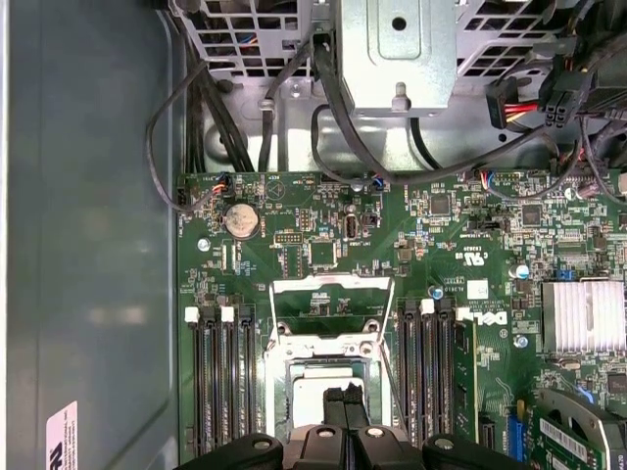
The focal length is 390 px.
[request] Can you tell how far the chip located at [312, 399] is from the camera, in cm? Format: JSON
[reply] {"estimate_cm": 22.8}
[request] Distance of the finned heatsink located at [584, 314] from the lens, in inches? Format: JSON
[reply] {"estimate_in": 9.1}
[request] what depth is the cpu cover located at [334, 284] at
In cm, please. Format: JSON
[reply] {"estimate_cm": 23.8}
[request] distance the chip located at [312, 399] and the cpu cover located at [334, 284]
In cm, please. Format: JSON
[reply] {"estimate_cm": 6.9}
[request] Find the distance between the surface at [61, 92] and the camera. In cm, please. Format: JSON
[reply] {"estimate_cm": 12.8}
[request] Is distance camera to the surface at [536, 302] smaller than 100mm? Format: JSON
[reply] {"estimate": false}
